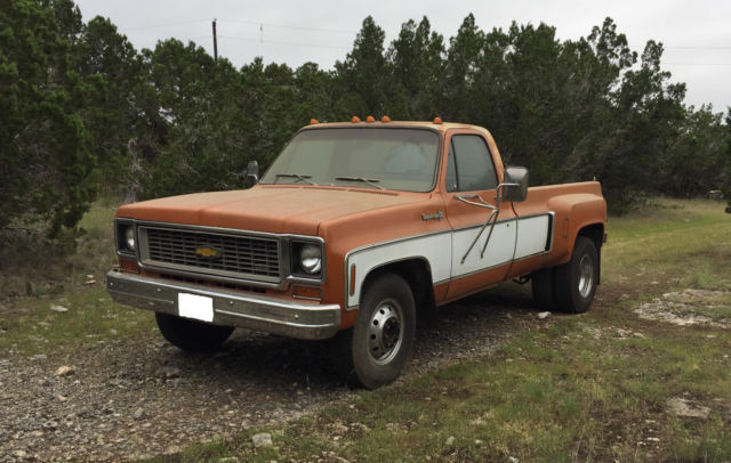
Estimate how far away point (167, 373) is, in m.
4.879
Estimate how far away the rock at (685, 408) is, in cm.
429.3
